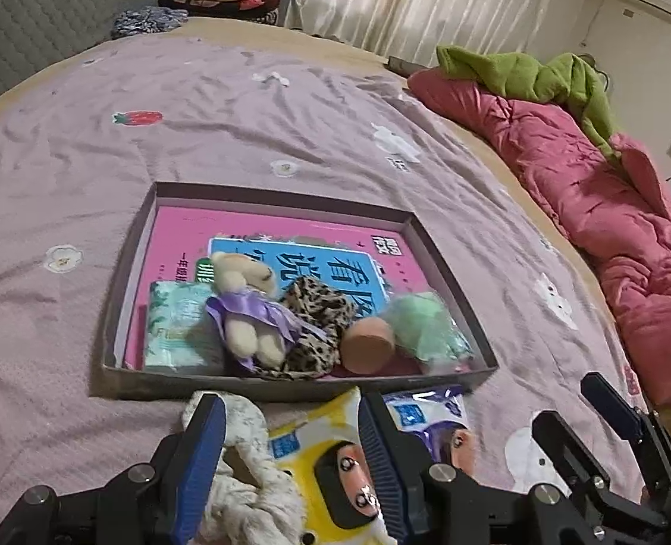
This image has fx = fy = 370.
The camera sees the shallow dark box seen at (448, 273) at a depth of 37.0 cm.
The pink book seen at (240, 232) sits 35.8 cm from the camera.
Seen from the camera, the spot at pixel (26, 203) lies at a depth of 27.6 cm.
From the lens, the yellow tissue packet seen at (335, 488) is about 18.4 cm away.
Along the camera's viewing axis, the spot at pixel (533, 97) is 89.8 cm out.
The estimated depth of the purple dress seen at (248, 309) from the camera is 21.5 cm.
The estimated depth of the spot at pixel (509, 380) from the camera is 33.1 cm.
